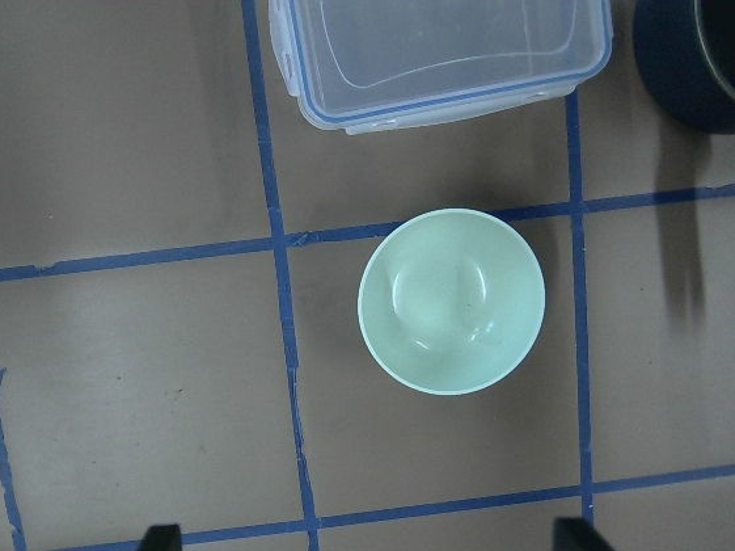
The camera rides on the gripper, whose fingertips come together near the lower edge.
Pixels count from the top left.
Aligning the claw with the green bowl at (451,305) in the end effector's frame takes 9.4 centimetres to the right and 2.9 centimetres up.
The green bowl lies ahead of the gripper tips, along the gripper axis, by 33.5 centimetres.
